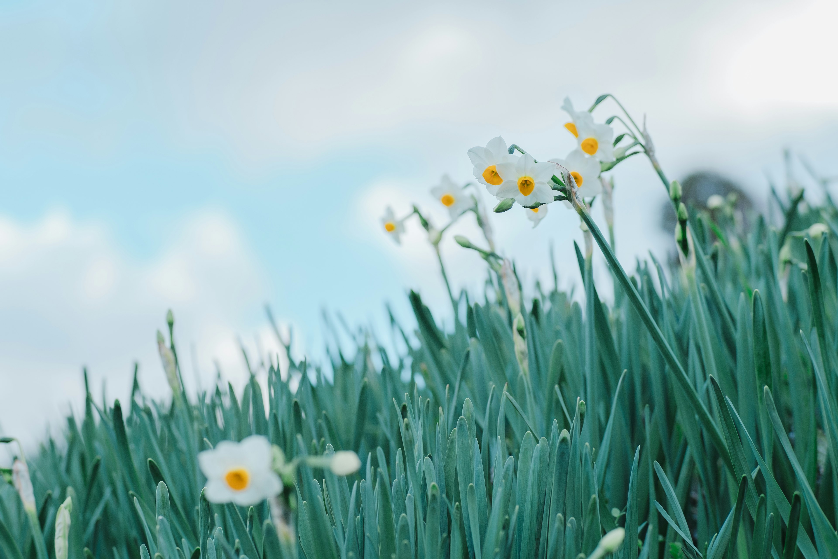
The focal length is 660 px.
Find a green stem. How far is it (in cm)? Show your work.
Position in the image: (657, 339)
Edge pixels: (574, 200), (732, 469)
Size in the image = √((732 - 574)² + (469 - 200)²) = 312 px
Actual size ≈ 17.2 cm
Distance from the camera = focal length × actual size / size in the image = 660 × 17.2 / 312 = 36.4 cm
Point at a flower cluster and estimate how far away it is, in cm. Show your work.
Position in the image: (260, 470)
Edge pixels: (204, 475), (360, 462)
Size in the image = √((360 - 204)² + (475 - 462)²) = 157 px
Actual size ≈ 5.8 cm
Distance from the camera = focal length × actual size / size in the image = 660 × 5.8 / 157 = 24.4 cm
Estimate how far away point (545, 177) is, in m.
0.38
